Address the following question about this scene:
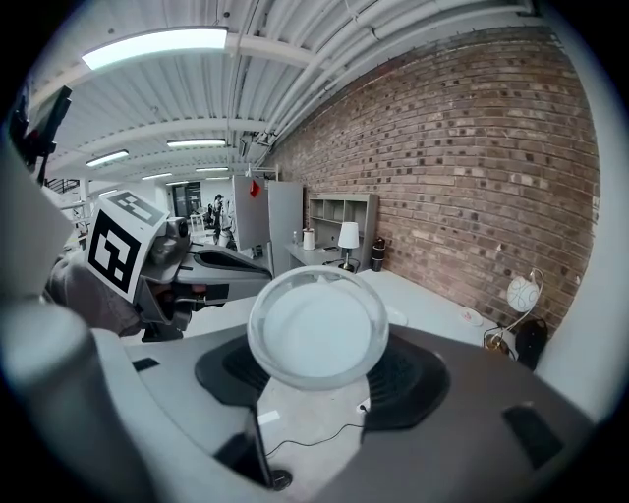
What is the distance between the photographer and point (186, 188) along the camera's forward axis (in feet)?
13.031

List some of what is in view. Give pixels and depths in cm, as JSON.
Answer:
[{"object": "translucent cup", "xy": [317, 330], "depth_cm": 6.1}]

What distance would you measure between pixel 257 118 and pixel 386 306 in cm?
350.6

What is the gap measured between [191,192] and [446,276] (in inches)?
261.85

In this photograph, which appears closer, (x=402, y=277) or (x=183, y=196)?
(x=402, y=277)

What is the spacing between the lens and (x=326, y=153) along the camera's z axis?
1524 mm

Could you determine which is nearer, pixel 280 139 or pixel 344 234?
pixel 344 234

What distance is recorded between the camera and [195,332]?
623 mm

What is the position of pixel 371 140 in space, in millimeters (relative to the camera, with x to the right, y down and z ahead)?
(435, -910, 1015)

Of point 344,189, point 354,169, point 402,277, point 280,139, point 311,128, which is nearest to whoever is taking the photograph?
point 402,277

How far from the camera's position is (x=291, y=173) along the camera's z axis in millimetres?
2408

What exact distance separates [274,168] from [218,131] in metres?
1.612

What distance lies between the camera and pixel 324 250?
5.184ft

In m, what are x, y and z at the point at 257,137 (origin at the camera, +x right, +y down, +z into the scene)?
(-1.341, -2.508, 2.634)

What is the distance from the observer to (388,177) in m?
0.979

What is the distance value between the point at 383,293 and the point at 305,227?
1.629 metres

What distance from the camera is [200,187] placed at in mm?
4205

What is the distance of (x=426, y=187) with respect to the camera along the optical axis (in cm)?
76.9
